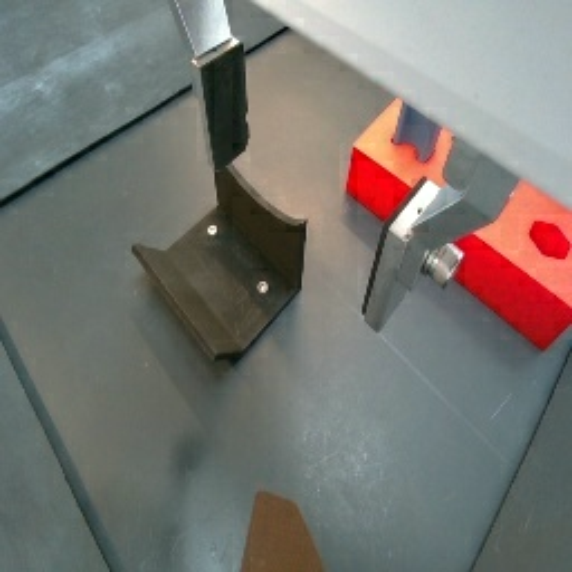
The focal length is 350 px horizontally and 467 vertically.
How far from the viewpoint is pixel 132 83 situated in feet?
1.475

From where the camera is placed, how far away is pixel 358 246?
1.213ft

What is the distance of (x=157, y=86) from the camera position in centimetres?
46.5

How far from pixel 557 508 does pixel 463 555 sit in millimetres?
66

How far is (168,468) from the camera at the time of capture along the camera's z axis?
27.0 centimetres

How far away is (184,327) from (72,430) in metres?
0.108

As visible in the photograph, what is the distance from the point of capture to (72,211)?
0.386 metres

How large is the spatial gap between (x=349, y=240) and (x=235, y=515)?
0.749ft

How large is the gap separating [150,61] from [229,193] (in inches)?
8.83

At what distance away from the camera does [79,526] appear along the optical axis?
23.7 centimetres

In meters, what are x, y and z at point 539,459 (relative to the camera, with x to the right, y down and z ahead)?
(0.197, 0.099, 0.262)

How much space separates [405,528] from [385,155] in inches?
10.13

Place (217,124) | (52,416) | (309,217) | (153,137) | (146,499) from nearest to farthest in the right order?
(217,124)
(146,499)
(52,416)
(309,217)
(153,137)

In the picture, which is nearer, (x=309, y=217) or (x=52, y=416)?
(x=52, y=416)

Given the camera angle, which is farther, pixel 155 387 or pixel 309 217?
pixel 309 217

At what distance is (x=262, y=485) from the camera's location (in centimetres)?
26.6

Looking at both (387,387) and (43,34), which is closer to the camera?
(387,387)

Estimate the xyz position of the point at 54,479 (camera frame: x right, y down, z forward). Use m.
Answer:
(-0.162, 0.105, 0.249)

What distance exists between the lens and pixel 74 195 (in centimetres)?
39.8

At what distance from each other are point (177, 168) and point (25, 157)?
16.9cm

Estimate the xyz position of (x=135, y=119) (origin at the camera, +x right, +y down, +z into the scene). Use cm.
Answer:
(-18.9, -16.3, 45.3)

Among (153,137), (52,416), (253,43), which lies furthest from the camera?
(253,43)

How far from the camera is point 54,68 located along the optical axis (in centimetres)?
40.6
